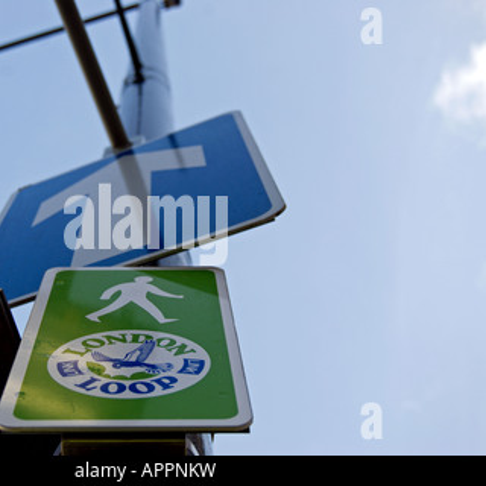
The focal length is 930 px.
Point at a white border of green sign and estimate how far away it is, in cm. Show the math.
Pixel: (129, 356)
Edges: (14, 365), (239, 347)
Apparent size = √((239 - 14)² + (365 - 347)²) = 226 px
Real size ≈ 20.5 cm
Depth = focal length × real size / apparent size = 930 × 20.5 / 226 = 84.4 cm
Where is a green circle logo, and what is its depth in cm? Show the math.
Pixel: (128, 363)
Edges: (47, 366), (210, 362)
Apparent size = √((210 - 47)² + (366 - 362)²) = 163 px
Real size ≈ 14.7 cm
Depth = focal length × real size / apparent size = 930 × 14.7 / 163 = 83.9 cm
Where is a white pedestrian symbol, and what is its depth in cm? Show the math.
Pixel: (134, 296)
Edges: (87, 316), (183, 296)
Apparent size = √((183 - 87)² + (316 - 296)²) = 98 px
Real size ≈ 10.0 cm
Depth = focal length × real size / apparent size = 930 × 10.0 / 98 = 94.9 cm
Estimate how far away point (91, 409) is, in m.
0.79
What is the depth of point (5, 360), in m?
0.89
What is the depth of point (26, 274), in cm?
106.0
